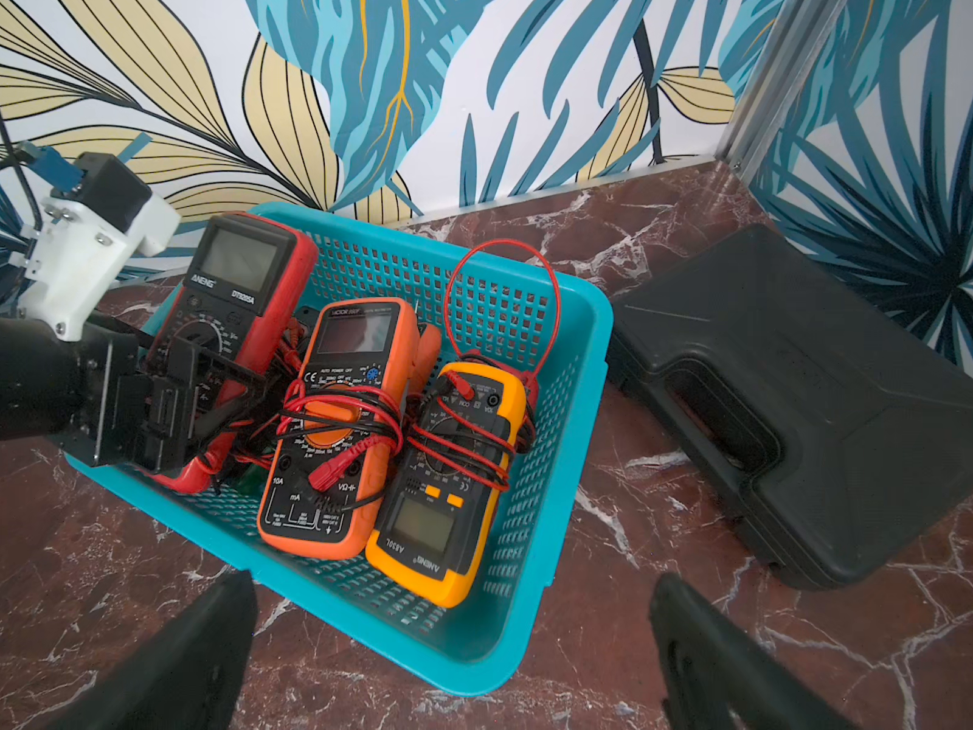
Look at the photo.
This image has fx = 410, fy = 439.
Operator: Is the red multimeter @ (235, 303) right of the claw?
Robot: No
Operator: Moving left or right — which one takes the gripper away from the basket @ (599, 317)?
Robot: left
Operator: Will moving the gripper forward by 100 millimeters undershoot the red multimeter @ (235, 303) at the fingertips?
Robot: Yes
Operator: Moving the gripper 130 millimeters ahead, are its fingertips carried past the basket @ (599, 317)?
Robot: No
